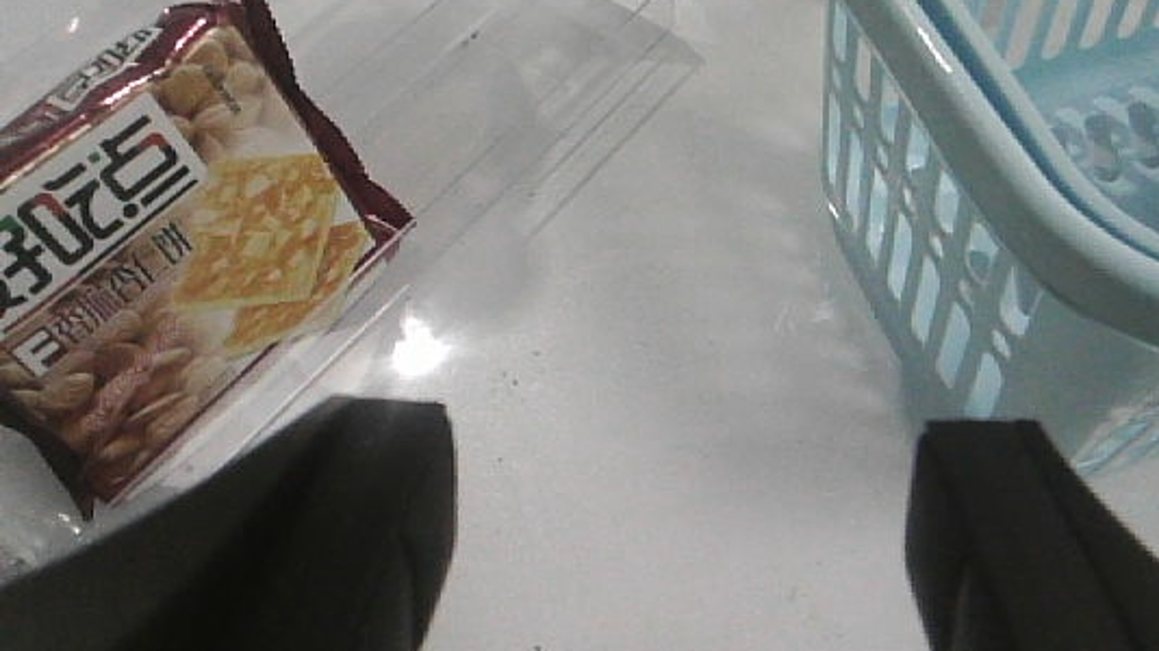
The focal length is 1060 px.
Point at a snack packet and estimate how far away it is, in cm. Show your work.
Location: (196, 220)
Edges: (48, 95), (253, 362)
Span in pixels = √((253 - 48)² + (362 - 95)²) = 337 px
Real span ≈ 11.0 cm
Depth = focal length × real span / span in pixels = 1060 × 11.0 / 337 = 34.6 cm
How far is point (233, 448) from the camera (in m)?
0.39
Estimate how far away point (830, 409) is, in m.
0.40
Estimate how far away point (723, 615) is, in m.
0.36
